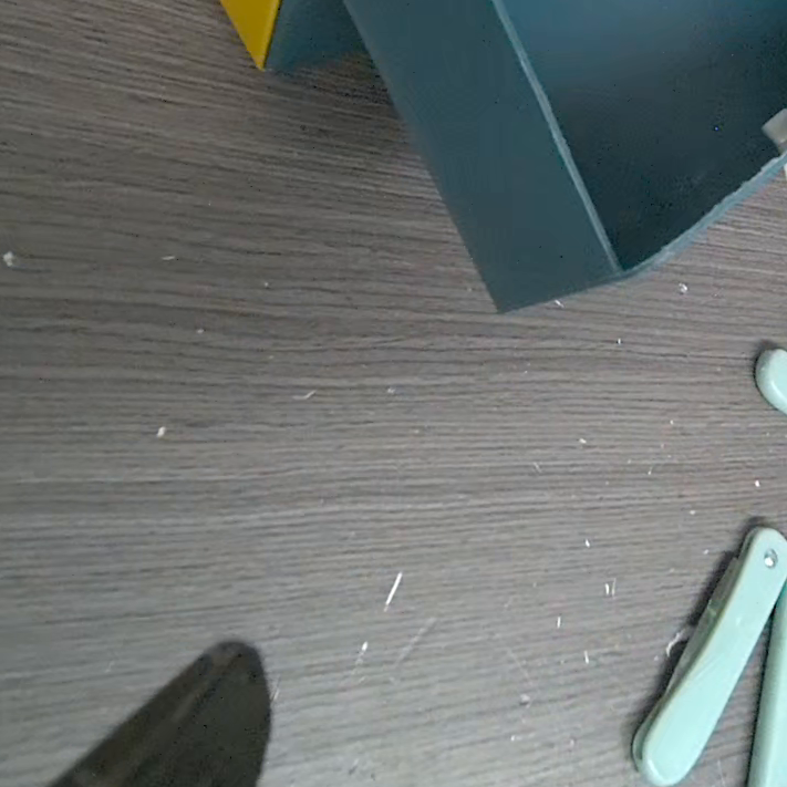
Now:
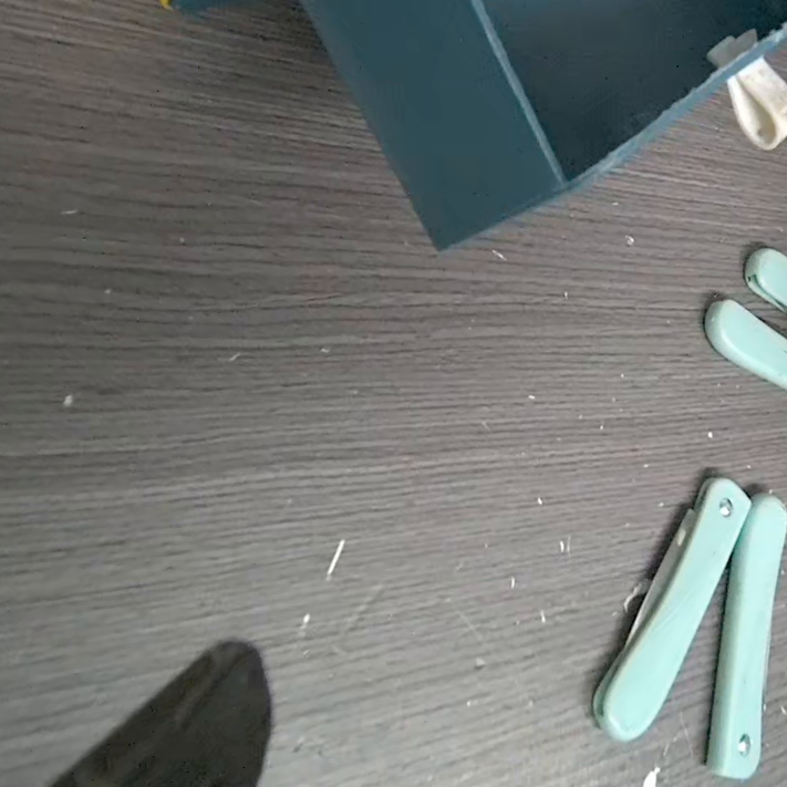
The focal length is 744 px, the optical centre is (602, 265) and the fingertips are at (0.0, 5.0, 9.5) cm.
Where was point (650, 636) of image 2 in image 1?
[691, 682]
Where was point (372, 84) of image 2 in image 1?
[444, 162]
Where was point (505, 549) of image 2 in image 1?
[552, 589]
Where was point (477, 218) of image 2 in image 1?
[534, 295]
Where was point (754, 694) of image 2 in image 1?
out of view
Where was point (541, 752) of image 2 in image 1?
out of view
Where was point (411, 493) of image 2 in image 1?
[465, 530]
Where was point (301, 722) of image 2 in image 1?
[356, 746]
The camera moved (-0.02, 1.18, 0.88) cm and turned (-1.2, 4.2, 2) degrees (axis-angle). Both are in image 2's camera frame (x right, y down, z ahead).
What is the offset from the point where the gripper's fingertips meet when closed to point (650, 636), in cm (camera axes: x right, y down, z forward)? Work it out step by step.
In image 1: (691, 682)
Lens distortion: small, but non-square pixels can throw off triangulation
Estimated depth: about 26.5 cm
Right of the camera: about 1.7 cm
Down from the camera: about 12.4 cm
Offset = (right, down, depth) - fingertips = (1.7, 12.4, 26.5) - (0.0, 5.0, 9.5) = (1.7, 7.4, 17.0) cm
Is that point where the fingertips would close? no
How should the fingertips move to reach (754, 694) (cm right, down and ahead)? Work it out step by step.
In image 1: out of view, so can't triangulate
Estimated depth: about 28.5 cm
Right of the camera: about 5.8 cm
Down from the camera: about 15.4 cm
Offset = (right, down, depth) - fingertips = (5.8, 15.4, 28.5) - (0.0, 5.0, 9.5) = (5.8, 10.4, 19.0) cm
Is that point where the fingertips would close? no
